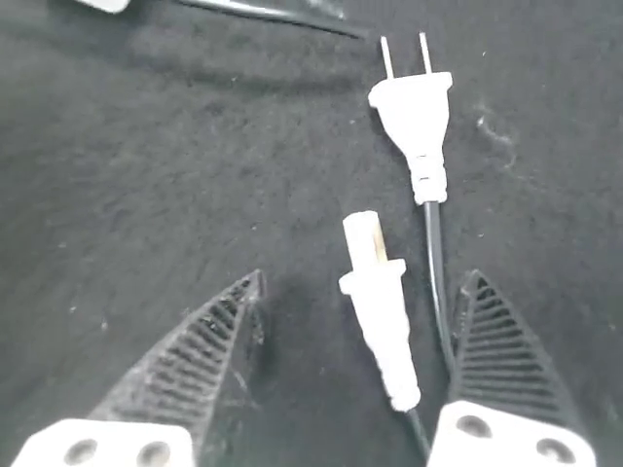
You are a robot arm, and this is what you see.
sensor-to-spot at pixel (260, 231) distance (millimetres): 136
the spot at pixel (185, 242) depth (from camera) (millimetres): 134
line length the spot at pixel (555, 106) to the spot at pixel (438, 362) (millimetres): 95
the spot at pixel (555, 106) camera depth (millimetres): 152
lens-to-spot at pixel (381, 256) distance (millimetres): 128
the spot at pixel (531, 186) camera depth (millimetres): 146
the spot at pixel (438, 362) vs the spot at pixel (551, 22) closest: spot at pixel (438, 362)
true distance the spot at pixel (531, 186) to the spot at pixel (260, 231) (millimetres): 90
